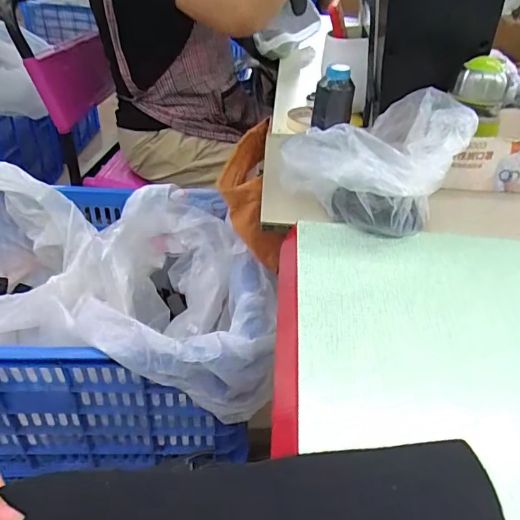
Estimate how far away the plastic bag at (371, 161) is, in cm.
52.6
